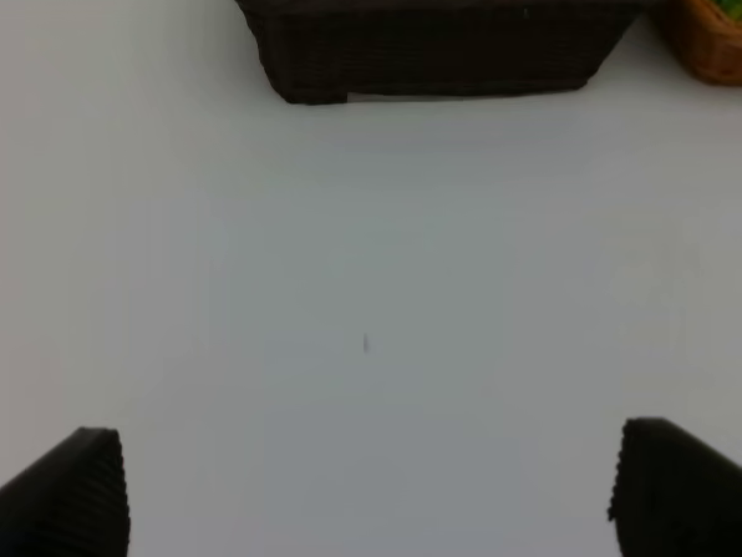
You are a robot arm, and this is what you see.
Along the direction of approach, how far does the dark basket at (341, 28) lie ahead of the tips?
39.0 centimetres
